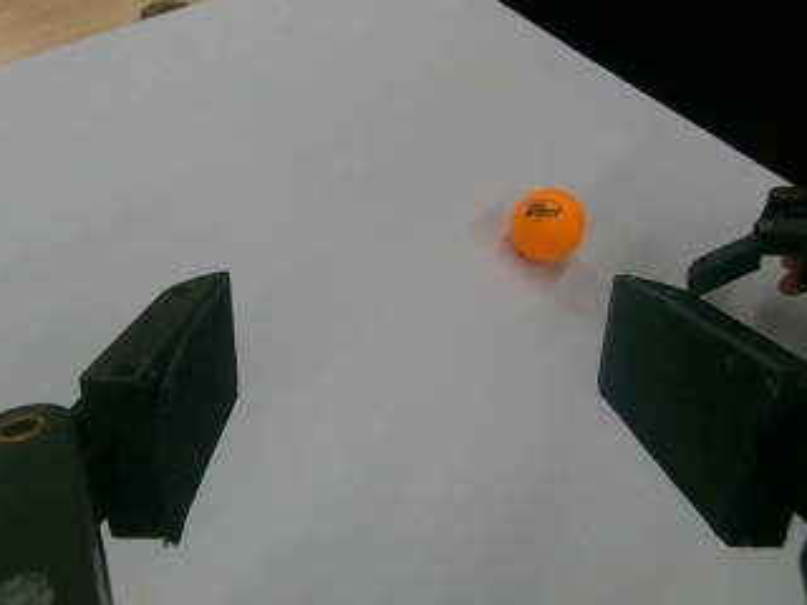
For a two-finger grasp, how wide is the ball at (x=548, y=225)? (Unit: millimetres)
~40 millimetres
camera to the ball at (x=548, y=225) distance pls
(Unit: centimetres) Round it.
~29 centimetres
